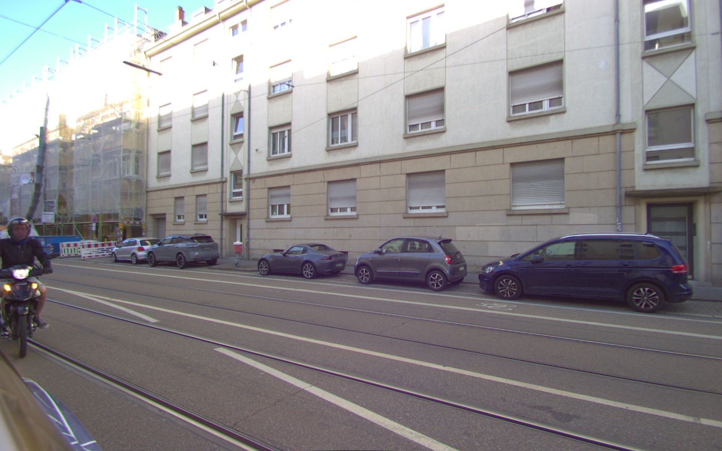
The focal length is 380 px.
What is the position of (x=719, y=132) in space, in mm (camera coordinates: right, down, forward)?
(9922, -2427, 10238)

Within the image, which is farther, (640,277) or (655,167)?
(655,167)

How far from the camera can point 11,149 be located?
42238 millimetres

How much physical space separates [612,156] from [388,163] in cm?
792

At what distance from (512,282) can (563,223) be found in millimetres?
4377

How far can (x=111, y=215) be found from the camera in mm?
28094

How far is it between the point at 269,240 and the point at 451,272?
11.8 meters

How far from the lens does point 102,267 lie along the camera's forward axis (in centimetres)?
1930

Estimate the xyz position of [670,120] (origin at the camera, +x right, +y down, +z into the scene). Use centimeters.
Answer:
(1284, -411, 1530)

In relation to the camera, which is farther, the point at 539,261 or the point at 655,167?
the point at 655,167

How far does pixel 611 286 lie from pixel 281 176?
15.4m

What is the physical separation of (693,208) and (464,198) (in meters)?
6.58

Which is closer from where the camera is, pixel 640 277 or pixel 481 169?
pixel 640 277

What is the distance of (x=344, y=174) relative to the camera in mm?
17342

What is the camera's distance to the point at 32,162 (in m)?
36.1

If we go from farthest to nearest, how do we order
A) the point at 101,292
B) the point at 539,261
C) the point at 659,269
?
the point at 101,292
the point at 539,261
the point at 659,269

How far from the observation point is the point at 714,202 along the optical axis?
10.3 meters

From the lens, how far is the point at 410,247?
11340 mm

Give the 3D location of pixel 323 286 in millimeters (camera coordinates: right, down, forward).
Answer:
(-998, 1892, 11727)

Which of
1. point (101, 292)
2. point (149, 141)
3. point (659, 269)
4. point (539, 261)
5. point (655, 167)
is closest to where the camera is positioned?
point (659, 269)

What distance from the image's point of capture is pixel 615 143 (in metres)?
11.5

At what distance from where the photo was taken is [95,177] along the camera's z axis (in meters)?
28.2

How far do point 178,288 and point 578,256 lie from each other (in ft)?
34.3
